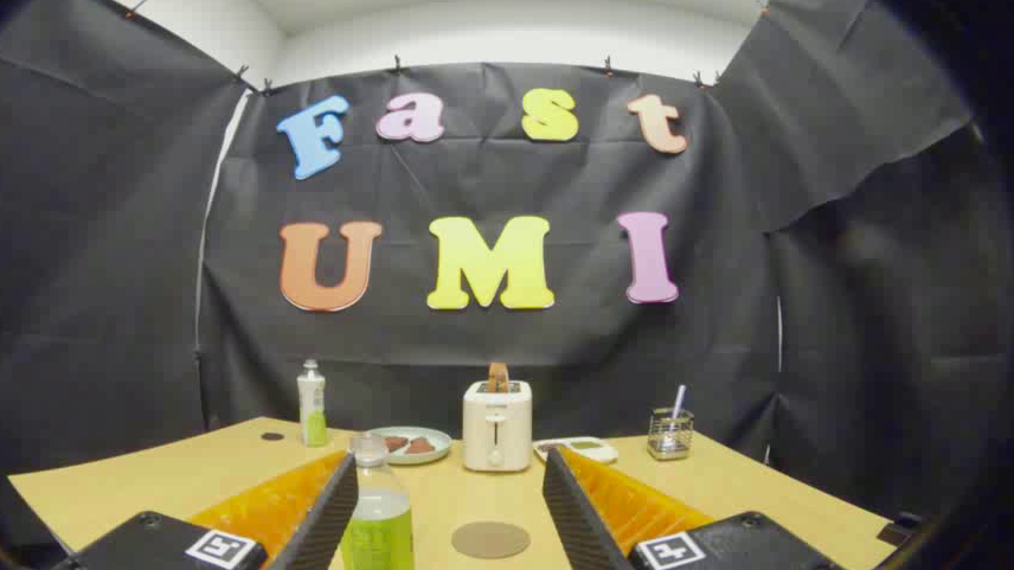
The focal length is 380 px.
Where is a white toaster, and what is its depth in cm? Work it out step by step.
Position in the image: (495, 424)
Edges: (462, 426), (531, 426)
Apparent span = 531 - 462 = 69 px
Actual span ≈ 11.7 cm
Depth = focal length · actual span / apparent span = 380 · 11.7 / 69 = 64.4 cm
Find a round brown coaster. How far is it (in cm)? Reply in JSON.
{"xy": [491, 540], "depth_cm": 35.9}
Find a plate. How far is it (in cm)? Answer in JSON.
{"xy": [410, 444], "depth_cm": 71.6}
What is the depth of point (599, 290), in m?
0.927
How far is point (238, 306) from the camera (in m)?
0.935
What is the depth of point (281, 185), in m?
1.028
